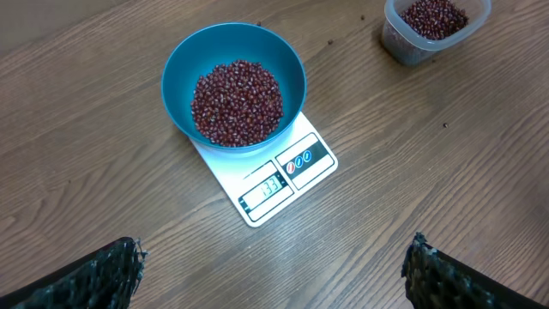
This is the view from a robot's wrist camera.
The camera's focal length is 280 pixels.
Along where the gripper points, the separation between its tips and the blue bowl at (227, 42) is 324 millimeters.
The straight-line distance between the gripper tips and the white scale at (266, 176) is 280 millimeters.
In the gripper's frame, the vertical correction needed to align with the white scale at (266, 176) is 118 millimeters down.
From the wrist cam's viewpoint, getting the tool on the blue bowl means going up.
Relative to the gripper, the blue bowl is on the left.
